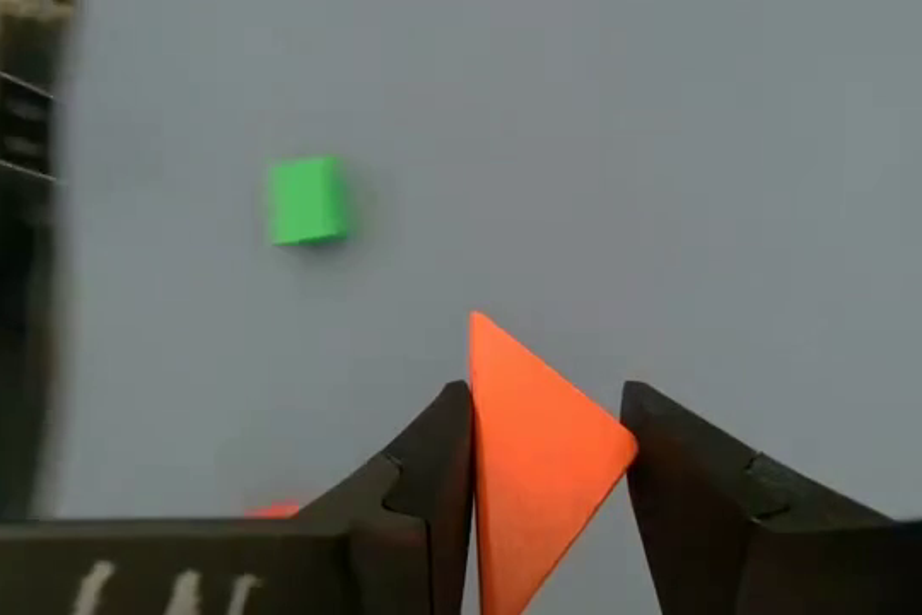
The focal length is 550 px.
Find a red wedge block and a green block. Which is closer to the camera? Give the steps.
Red wedge block: at (555, 450), depth ≈ 9.0 cm
Green block: at (309, 219), depth ≈ 25.6 cm
Depths: 9.0 < 25.6
Closer to the camera: red wedge block
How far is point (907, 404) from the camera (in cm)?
23.1
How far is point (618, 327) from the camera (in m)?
0.254
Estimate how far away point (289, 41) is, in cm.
28.0
